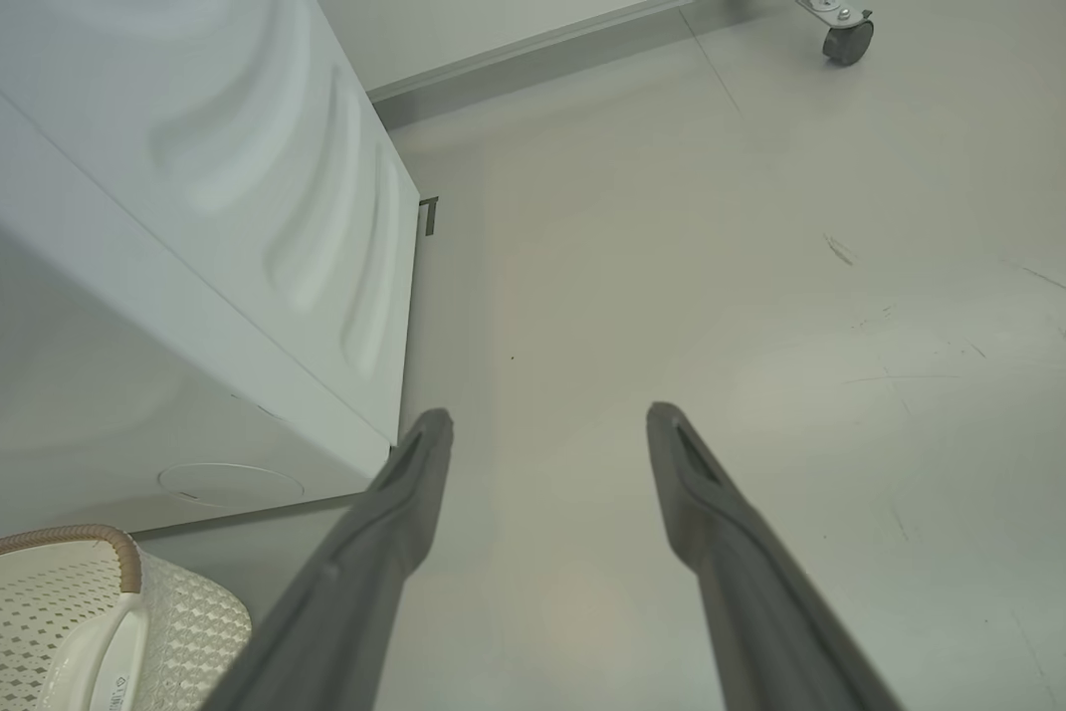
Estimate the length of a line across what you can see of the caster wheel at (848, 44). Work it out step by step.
Real size ≈ 6.1 cm
Opposite edges: (822, 50), (870, 40)
Size in pixels = √((870 − 822)² + (50 − 40)²) = 49 px
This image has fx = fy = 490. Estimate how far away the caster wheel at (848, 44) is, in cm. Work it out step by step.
Depth = focal length × real size ÷ size in pixels = 490 × 6.1 ÷ 49 = 61.0 cm
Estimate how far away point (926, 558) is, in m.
0.331
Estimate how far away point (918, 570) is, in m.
0.329
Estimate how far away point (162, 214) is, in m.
0.270
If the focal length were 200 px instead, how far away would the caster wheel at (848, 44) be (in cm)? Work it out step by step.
Depth = focal length × real size ÷ size in pixels = 200 × 6.1 ÷ 49 = 24.9 cm
